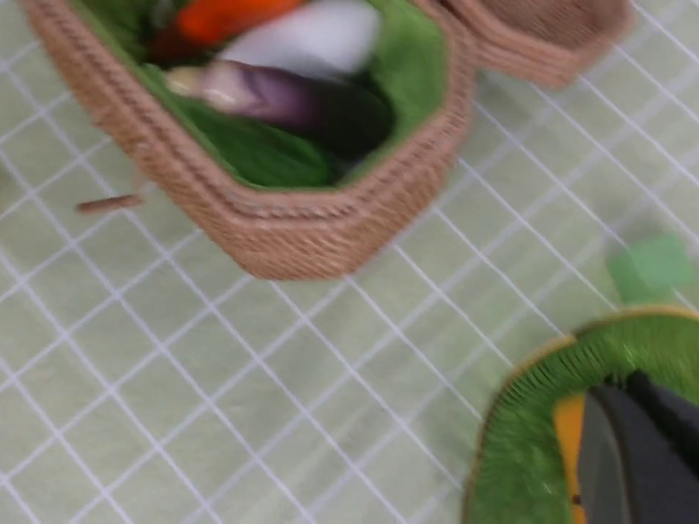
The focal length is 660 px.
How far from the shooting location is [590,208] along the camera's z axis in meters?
0.459

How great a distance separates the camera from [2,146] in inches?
18.33

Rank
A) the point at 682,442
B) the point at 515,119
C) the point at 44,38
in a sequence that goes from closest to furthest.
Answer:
1. the point at 682,442
2. the point at 44,38
3. the point at 515,119

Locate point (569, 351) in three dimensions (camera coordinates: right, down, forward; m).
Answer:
(0.133, 0.054, 0.395)

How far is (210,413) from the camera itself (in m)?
0.414

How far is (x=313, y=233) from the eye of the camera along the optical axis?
12.68 inches

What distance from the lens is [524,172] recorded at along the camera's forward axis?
0.470m

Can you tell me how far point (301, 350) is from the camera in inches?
16.80

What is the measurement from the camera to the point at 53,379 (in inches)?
16.49

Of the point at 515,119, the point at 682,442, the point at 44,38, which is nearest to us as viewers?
the point at 682,442

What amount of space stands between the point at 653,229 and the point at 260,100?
0.280 metres

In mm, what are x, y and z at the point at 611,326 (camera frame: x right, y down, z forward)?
(160, 39, 399)

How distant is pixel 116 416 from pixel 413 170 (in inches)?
9.53

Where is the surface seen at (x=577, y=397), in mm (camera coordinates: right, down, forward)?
(132, 78, 377)

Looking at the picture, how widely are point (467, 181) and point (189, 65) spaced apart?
200 mm

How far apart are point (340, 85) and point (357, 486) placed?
0.243 meters

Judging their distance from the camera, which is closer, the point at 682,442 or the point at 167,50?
the point at 682,442

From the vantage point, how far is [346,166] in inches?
16.20

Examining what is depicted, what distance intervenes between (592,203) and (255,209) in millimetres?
258

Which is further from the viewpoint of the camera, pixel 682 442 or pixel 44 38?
pixel 44 38

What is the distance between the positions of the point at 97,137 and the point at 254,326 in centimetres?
17.6

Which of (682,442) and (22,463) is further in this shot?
(22,463)

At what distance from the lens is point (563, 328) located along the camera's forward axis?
42.9 centimetres
